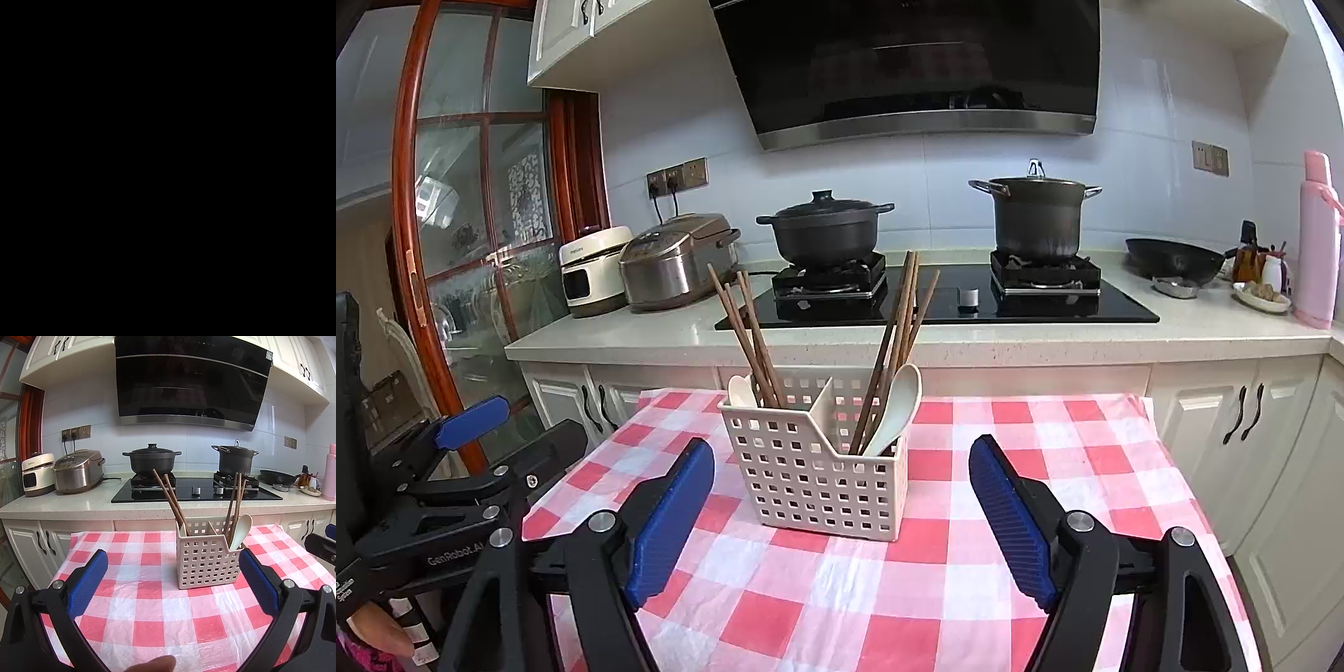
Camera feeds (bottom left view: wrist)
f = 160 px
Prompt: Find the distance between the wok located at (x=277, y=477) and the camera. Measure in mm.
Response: 895 millimeters

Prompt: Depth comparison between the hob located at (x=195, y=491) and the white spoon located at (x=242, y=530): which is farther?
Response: the hob

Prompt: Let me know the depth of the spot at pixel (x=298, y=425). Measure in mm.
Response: 989 millimeters

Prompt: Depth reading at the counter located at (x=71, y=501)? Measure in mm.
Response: 623 millimeters

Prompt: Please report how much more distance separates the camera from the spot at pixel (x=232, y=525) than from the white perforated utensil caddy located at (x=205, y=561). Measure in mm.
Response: 45 millimeters

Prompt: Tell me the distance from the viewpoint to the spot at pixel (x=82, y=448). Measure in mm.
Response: 994 millimeters

